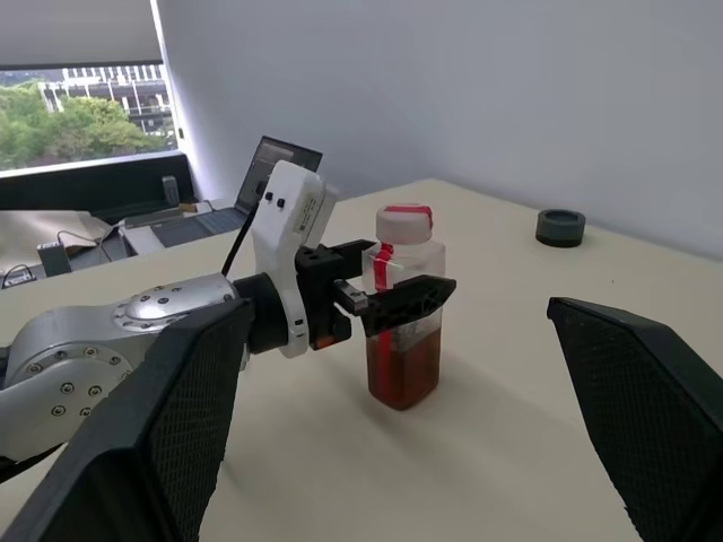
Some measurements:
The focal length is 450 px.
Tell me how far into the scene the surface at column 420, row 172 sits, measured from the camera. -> Around 90.2 cm
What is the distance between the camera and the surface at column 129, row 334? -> Around 22.4 cm
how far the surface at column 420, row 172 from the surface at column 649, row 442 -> Around 86.7 cm
